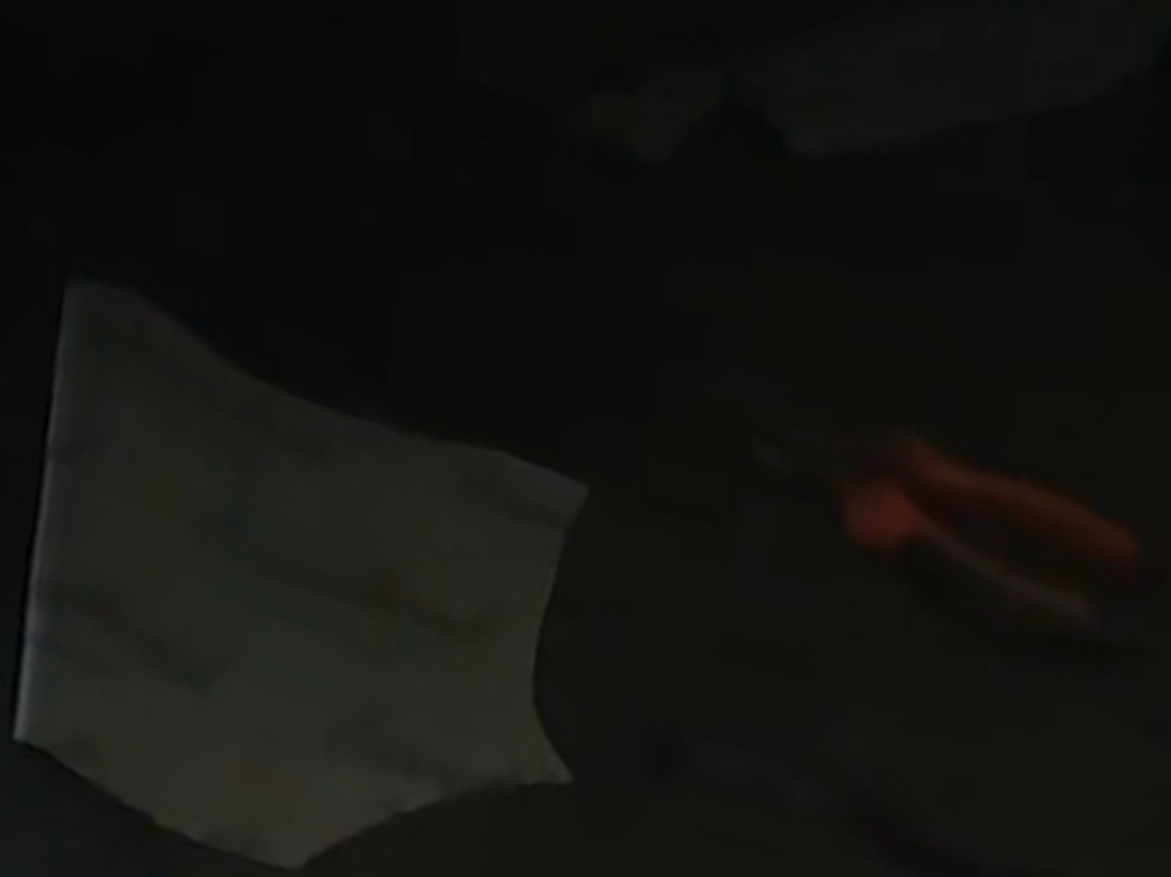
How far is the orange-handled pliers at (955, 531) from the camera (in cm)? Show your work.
Opposite edges: (751, 439), (1126, 588)
Real span across the line of sight ≈ 14.1 cm
Span in the image = √((1126 - 751)² + (588 - 439)²) = 404 px
Focal length ≈ 1810 px
Depth = focal length · real span / span in the image = 1810 · 14.1 / 404 = 63.2 cm
